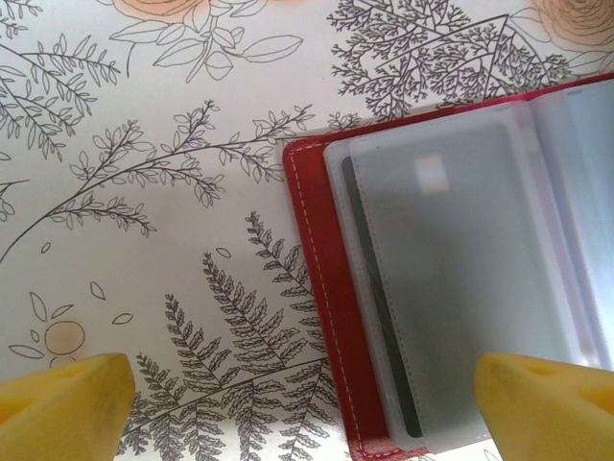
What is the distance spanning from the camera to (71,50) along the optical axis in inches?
4.90

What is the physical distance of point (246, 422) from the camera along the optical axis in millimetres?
120

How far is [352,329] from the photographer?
0.393 ft

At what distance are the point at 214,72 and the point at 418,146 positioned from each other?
7.2 centimetres

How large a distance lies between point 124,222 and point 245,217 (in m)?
0.04

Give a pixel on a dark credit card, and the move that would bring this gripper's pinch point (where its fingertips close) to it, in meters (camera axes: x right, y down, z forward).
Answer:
(381, 311), offset (0.021, -0.009, 0.025)

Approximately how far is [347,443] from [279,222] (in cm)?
7.5

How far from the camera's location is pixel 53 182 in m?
0.12

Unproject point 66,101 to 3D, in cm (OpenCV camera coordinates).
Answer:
(-8.1, -4.3, 12.4)

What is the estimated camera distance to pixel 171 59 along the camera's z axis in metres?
0.12

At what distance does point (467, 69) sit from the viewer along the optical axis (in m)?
0.13

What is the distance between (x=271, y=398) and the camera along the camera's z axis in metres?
0.12

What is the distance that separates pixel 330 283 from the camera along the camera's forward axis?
0.12 metres

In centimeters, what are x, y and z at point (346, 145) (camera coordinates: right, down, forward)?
(1.2, -2.7, 12.0)

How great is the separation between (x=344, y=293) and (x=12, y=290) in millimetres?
108
